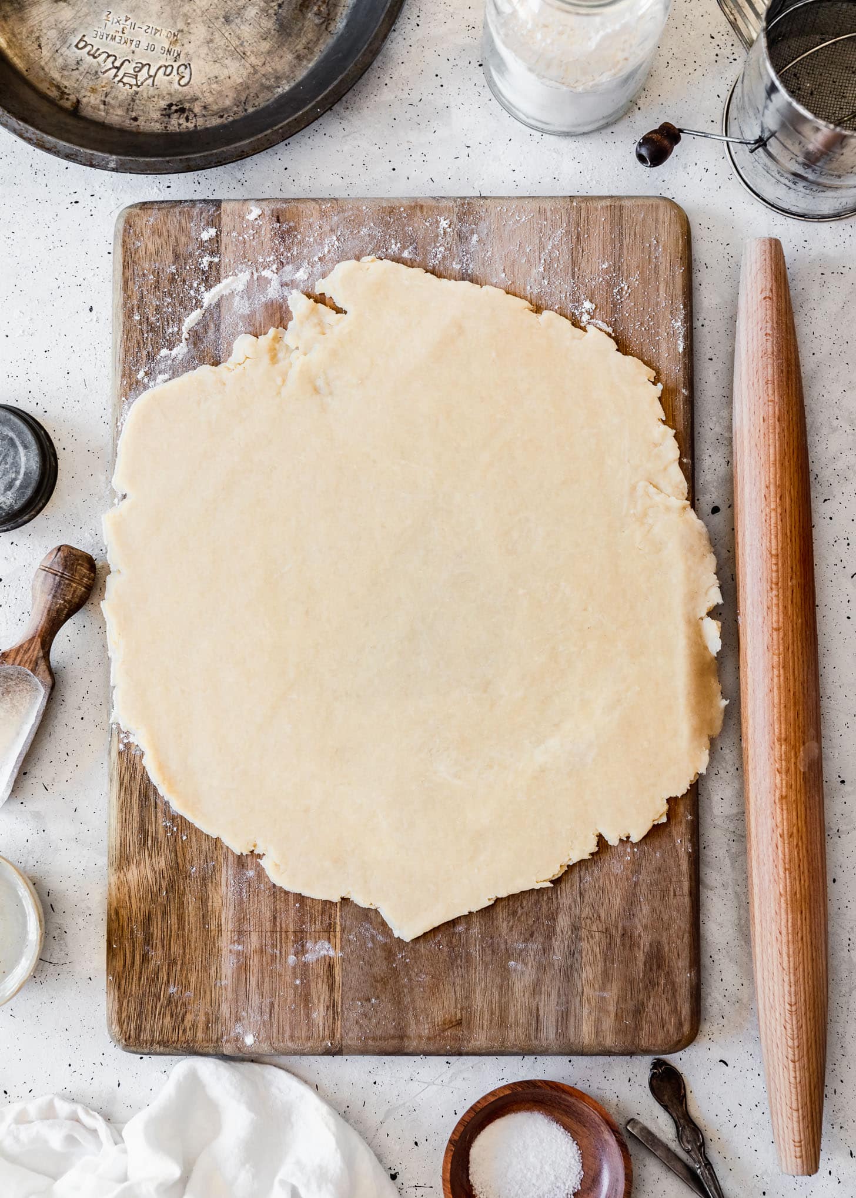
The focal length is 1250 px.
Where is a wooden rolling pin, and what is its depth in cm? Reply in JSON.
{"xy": [777, 705], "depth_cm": 62.1}
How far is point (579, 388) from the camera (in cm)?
64.7
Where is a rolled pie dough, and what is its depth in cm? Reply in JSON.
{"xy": [411, 595], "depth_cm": 64.8}
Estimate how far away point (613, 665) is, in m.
0.643
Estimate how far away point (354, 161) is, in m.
0.682
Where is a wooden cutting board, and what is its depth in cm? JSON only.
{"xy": [348, 953], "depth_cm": 65.8}
